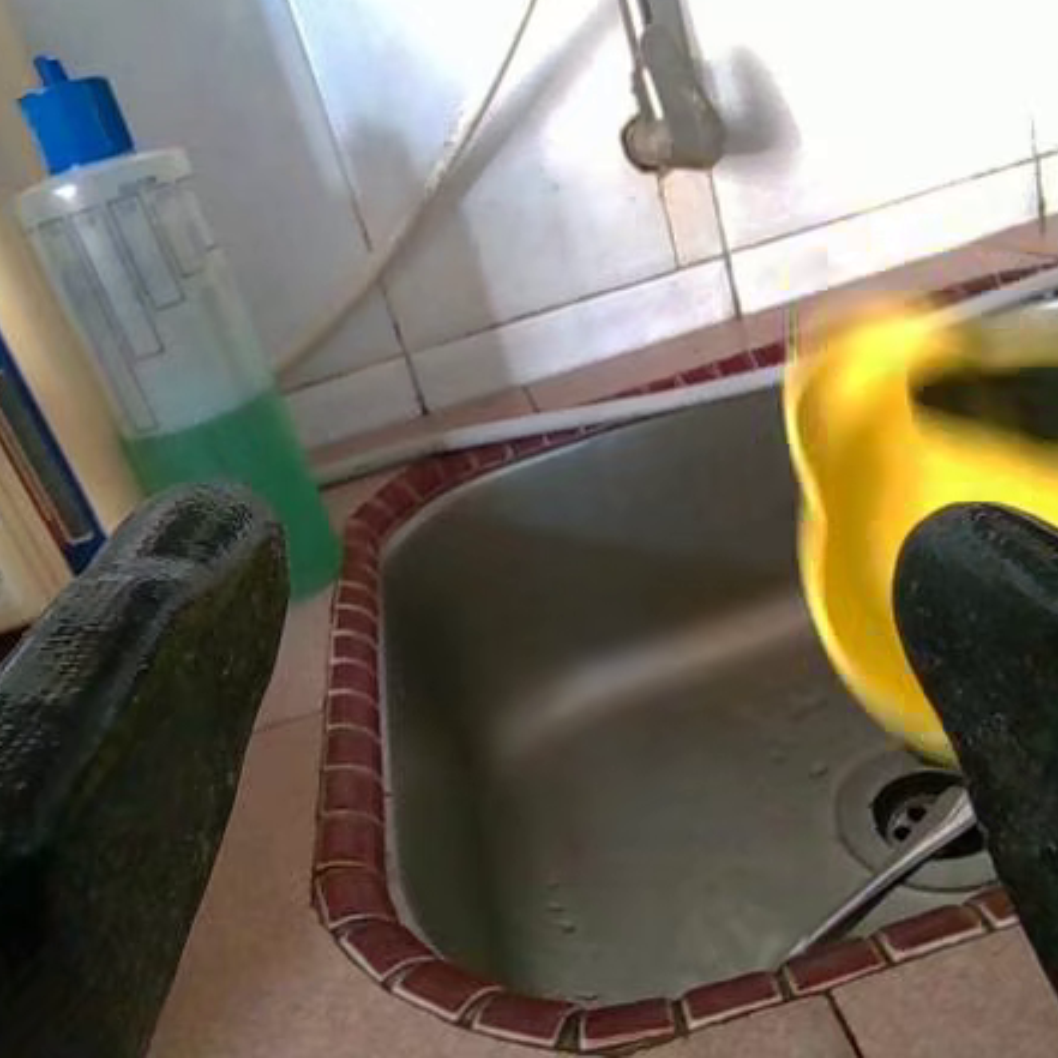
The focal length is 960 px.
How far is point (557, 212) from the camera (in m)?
0.53
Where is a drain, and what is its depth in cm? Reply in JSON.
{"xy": [886, 795], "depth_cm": 41.0}
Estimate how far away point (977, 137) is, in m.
0.56
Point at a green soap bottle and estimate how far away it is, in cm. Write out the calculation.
Position in the image: (118, 231)
Endpoints: (94, 358), (239, 300)
Size in the image = √((239 - 94)² + (358 - 300)²) = 156 px
Real size ≈ 5.4 cm
Depth = focal length · real size / size in the image = 960 · 5.4 / 156 = 33.2 cm
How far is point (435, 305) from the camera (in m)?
0.53
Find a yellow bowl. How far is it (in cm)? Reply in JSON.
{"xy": [881, 459], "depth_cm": 25.2}
